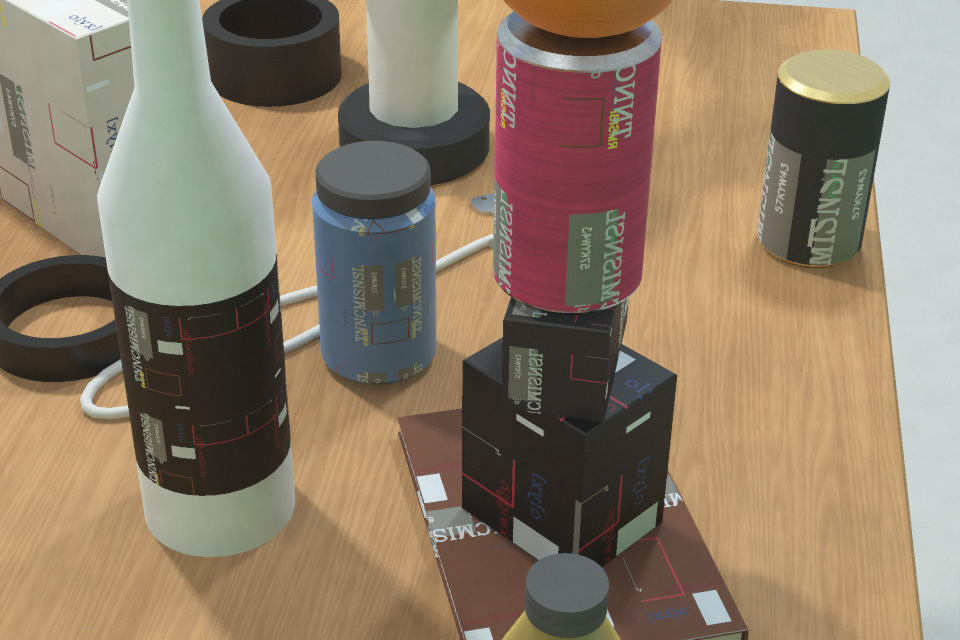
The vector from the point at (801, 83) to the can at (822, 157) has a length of 4.6 cm.
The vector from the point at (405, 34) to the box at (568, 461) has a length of 41.0 cm.
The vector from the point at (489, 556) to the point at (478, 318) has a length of 21.4 cm.
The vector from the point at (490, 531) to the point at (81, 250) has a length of 36.4 cm.
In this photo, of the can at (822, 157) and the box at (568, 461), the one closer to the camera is the box.
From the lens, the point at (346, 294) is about 85.6 cm away.
